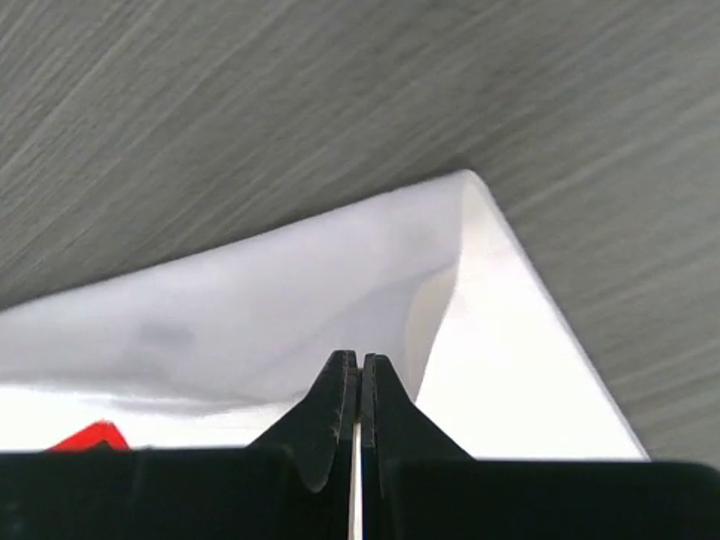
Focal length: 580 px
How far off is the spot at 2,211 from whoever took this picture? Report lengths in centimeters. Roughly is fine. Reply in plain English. From the viewpoint of this photo, the spot at 2,211 is 27 centimeters away.
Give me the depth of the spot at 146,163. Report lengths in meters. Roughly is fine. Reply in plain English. From where the picture was taken, the spot at 146,163 is about 0.23 meters away.
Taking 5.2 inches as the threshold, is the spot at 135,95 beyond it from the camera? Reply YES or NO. YES
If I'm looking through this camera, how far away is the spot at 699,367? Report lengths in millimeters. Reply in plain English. The range from the camera to the spot at 699,367 is 191 millimeters.
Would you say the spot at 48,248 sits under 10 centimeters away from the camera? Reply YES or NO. NO
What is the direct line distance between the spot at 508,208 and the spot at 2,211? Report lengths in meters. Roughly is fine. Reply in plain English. The distance from the spot at 508,208 to the spot at 2,211 is 0.23 meters.
